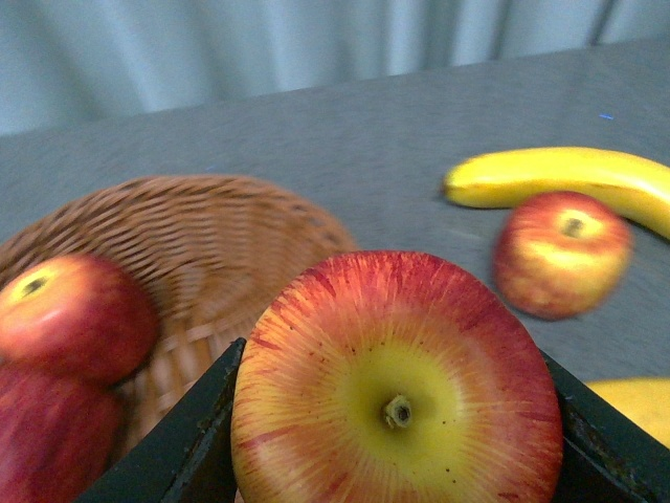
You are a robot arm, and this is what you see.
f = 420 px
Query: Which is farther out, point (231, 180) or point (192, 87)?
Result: Point (192, 87).
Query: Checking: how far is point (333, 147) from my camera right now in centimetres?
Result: 38.2 cm.
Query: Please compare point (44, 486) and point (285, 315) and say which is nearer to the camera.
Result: Point (285, 315).
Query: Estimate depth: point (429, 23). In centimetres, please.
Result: 44.4 cm.
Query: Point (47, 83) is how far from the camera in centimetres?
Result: 41.9 cm.
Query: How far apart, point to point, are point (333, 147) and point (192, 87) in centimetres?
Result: 17.8 cm.
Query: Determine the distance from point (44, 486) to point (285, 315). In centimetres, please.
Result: 15.5 cm.
